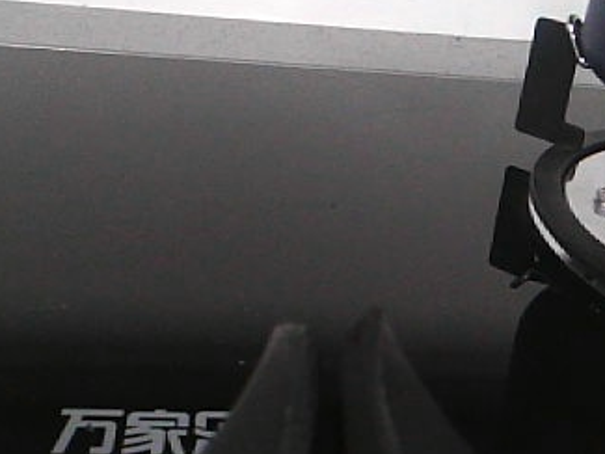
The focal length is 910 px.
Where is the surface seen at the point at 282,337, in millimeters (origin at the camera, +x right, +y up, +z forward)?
(-2, -13, 108)

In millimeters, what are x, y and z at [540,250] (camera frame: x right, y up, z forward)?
(83, -8, 321)

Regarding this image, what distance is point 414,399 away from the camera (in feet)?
0.291

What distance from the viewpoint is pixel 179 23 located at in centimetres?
51.8

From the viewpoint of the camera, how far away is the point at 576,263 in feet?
0.965

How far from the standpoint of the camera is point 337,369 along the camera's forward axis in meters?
0.140

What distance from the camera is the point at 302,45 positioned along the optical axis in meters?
0.502

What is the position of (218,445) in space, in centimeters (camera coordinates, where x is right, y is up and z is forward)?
(-0.7, -1.9, 8.2)

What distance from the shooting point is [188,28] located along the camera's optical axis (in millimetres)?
509

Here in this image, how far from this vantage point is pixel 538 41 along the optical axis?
356 millimetres

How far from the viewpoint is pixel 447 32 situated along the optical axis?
551 millimetres

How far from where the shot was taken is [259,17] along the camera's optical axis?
539 mm
